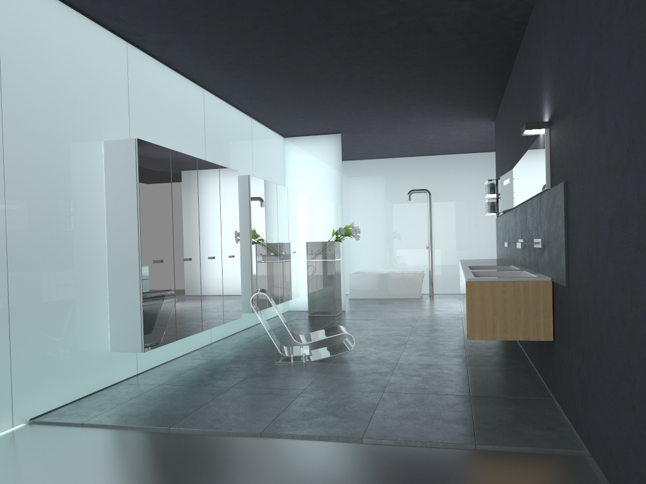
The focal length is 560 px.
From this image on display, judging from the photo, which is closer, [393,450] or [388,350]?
[393,450]

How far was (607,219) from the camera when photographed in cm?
314

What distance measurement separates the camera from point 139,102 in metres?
6.54

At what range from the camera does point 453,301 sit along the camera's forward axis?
1327cm

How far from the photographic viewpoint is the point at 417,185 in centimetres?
1527

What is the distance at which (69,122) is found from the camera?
532cm

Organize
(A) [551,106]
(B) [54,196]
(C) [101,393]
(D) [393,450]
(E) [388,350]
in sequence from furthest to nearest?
(E) [388,350] > (C) [101,393] > (B) [54,196] > (A) [551,106] > (D) [393,450]

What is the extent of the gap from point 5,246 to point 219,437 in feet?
7.63

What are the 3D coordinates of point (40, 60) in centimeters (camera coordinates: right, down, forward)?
(-251, -172, 497)

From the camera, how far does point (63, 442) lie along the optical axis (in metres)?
4.24

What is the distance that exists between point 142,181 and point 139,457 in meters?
2.97

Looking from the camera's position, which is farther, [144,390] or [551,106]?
[144,390]

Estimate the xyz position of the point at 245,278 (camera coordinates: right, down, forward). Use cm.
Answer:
(-124, 40, 897)

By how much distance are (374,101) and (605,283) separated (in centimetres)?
668

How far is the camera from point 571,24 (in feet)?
12.9

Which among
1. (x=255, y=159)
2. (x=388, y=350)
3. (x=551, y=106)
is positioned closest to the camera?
(x=551, y=106)

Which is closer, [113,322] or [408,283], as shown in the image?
[113,322]

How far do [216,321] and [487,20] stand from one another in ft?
16.2

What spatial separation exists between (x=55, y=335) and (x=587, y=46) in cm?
483

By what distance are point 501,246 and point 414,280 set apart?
14.2 feet

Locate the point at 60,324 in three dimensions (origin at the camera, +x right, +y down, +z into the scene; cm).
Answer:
(-241, 65, 515)

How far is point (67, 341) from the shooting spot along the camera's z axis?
5230 mm

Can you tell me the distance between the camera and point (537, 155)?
17.8 ft
